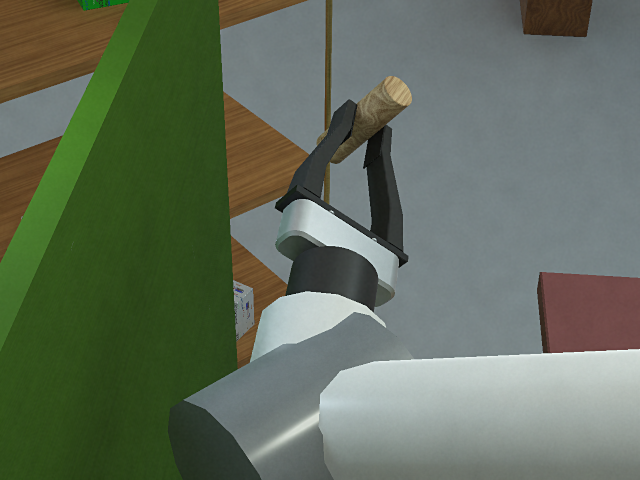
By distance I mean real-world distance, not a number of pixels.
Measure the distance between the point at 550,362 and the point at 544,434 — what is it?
37 millimetres

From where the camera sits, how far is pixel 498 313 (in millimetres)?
2260

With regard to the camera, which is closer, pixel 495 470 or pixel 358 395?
pixel 495 470

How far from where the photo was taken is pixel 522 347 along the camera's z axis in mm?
2183

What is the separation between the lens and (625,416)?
482 millimetres

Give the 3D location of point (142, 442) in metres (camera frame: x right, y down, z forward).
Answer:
(-0.132, 0.151, 0.850)

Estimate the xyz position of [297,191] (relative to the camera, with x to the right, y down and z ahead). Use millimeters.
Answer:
(-14, -29, 689)

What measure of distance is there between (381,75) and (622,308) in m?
1.90

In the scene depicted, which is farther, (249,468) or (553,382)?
(249,468)

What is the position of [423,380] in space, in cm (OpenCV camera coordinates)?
(5.0, 6.8, 54.9)

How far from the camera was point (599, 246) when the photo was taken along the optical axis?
2433 mm

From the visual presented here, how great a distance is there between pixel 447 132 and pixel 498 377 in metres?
2.29

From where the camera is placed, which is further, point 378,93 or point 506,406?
point 378,93

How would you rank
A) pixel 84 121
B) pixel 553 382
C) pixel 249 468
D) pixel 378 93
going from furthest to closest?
pixel 378 93, pixel 84 121, pixel 249 468, pixel 553 382

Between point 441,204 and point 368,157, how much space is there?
179.1 centimetres

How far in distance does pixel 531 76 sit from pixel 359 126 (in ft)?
7.62

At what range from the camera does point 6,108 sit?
9.387ft

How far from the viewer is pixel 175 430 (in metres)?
0.61

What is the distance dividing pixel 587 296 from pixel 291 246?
1.942 ft

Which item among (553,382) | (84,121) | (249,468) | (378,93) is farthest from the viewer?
(378,93)

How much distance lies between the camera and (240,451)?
549 mm

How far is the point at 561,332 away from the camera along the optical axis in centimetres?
114.6

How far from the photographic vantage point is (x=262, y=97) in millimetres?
2911
